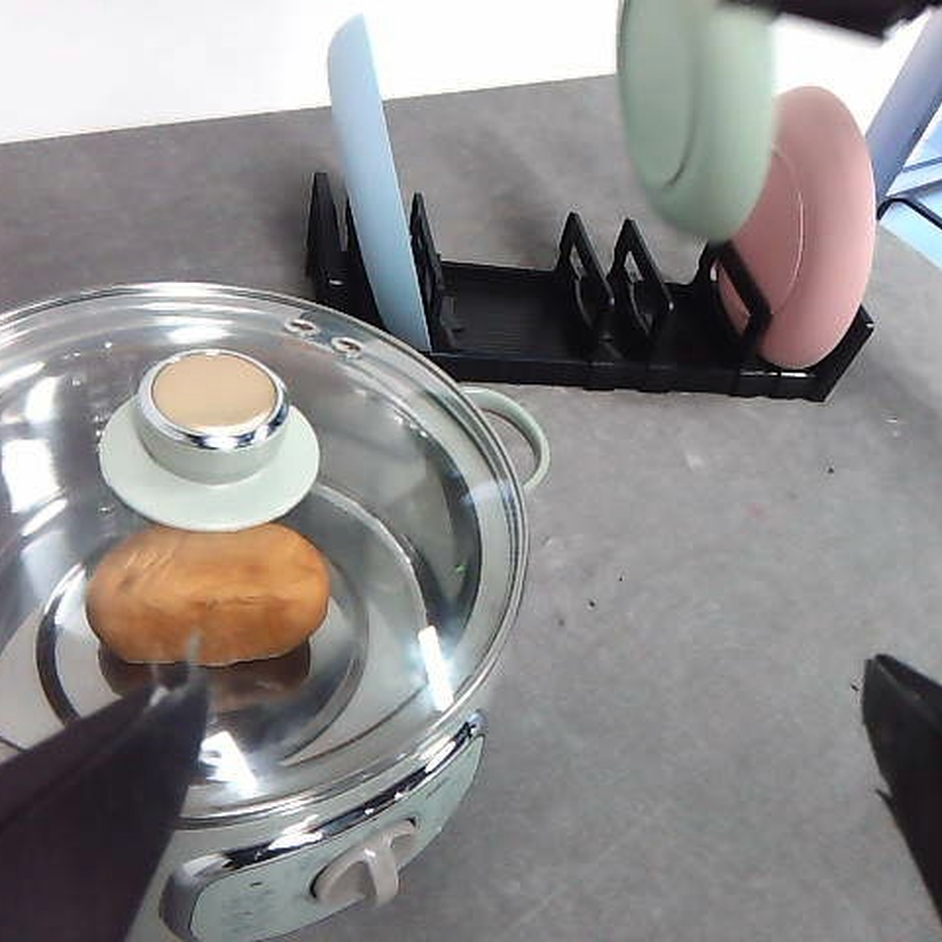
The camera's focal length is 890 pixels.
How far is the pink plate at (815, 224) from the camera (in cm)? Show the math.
Real size ~ 17.7 cm
Edges: (766, 360), (849, 113)
Size in pixels = sqrt((849 - 766)**2 + (360 - 113)**2) = 261 px
Depth = focal length * real size / size in pixels = 890 * 17.7 / 261 = 60.4 cm
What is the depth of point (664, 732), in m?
0.48
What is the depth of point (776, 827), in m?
0.46
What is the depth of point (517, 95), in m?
0.96
